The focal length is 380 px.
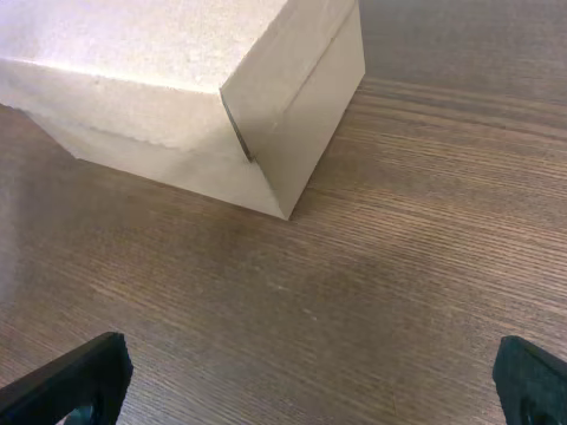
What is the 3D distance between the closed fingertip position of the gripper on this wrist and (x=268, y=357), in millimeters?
104

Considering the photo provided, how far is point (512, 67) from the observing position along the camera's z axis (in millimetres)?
248

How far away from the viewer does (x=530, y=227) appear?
188 millimetres

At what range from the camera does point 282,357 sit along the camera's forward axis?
18.9cm

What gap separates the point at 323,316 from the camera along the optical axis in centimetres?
19.4

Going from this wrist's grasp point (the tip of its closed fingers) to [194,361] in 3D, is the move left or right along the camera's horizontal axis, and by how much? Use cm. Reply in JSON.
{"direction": "left", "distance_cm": 5.3}

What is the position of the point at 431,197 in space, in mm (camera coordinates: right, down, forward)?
(85, -8, 213)

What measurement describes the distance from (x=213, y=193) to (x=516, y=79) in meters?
0.213

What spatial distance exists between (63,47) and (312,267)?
16.7 centimetres

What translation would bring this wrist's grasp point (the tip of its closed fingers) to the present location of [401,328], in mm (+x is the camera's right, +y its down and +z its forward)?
(49, 22, 86)

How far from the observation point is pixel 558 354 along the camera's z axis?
0.156 meters

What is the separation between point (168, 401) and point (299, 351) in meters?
0.069

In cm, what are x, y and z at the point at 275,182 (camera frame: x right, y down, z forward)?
(-0.4, -1.6, 20.5)

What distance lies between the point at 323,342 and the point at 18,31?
0.763ft

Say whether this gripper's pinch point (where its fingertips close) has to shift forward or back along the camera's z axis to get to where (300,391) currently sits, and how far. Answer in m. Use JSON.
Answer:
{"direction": "forward", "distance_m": 0.084}

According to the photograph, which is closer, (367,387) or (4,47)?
(367,387)

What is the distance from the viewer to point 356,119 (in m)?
0.259

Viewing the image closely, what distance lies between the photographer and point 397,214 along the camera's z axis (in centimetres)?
21.3

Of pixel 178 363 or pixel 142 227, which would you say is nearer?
pixel 178 363

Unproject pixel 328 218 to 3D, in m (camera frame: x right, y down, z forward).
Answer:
(0.027, 0.004, 0.224)

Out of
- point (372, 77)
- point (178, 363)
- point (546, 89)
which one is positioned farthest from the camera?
point (372, 77)

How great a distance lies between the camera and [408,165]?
0.229m

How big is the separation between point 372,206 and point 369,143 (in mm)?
48

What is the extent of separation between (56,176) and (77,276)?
0.333ft

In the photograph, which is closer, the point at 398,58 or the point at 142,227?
the point at 142,227

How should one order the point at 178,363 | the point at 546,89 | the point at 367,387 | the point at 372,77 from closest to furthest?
1. the point at 367,387
2. the point at 178,363
3. the point at 546,89
4. the point at 372,77

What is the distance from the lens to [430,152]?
0.751ft
